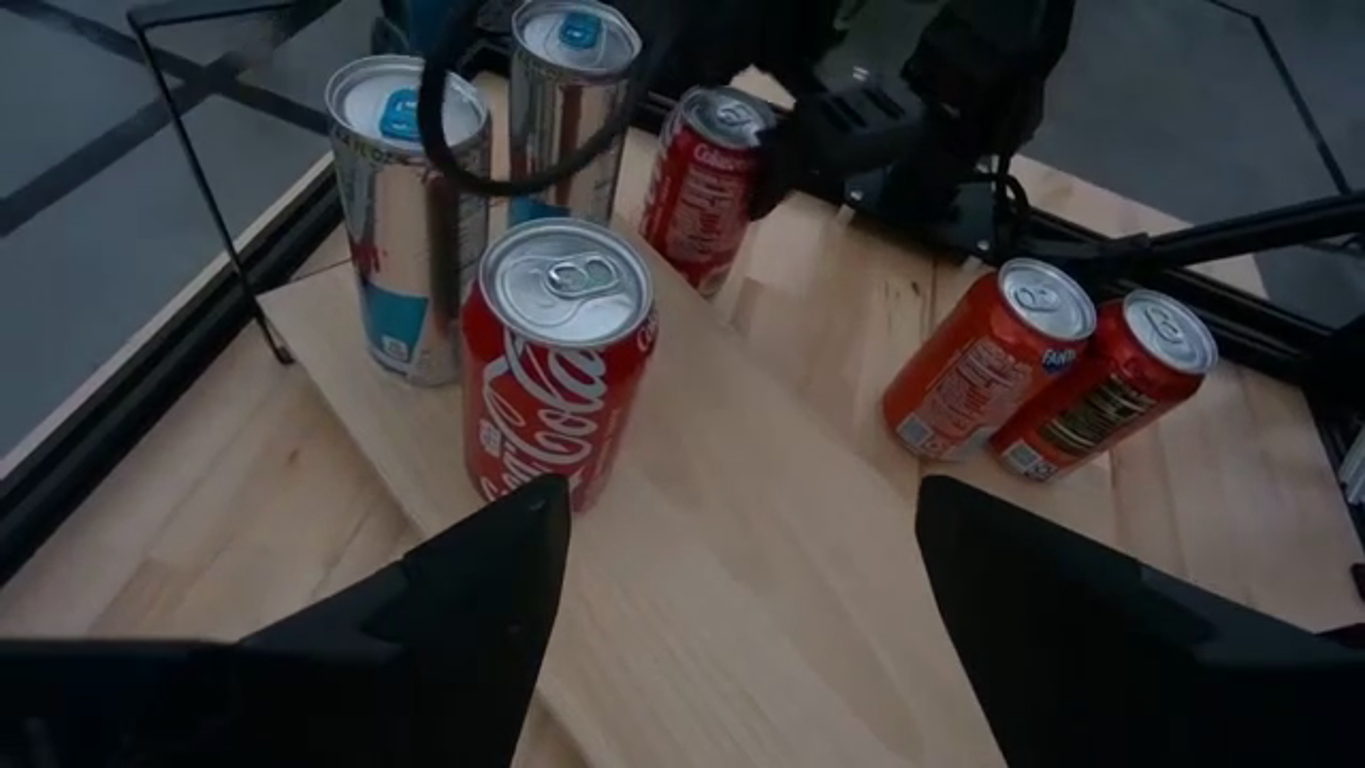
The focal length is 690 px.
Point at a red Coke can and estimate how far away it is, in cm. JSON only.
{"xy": [694, 222], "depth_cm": 39.2}
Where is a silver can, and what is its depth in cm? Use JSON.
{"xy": [576, 35], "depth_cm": 28.3}
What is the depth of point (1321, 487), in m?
0.507
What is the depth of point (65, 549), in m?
0.286
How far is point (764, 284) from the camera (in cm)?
47.9
